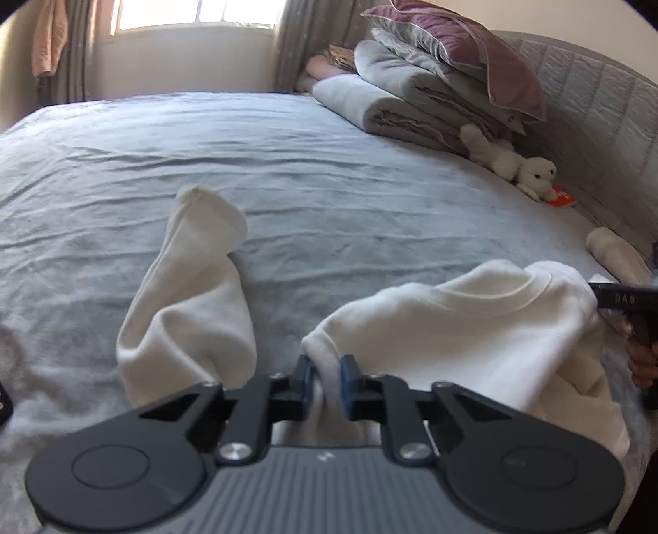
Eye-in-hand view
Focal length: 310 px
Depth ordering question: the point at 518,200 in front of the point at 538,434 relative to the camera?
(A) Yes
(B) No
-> B
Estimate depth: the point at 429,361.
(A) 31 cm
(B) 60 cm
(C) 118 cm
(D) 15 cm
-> D
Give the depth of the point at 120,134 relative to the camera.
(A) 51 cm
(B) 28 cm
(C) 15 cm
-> A
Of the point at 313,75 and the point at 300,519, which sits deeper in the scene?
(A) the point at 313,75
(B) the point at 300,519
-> A
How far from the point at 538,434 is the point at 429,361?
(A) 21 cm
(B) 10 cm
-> B
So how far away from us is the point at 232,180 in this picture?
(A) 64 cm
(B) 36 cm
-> B
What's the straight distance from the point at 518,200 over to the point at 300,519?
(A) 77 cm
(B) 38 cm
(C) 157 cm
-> A
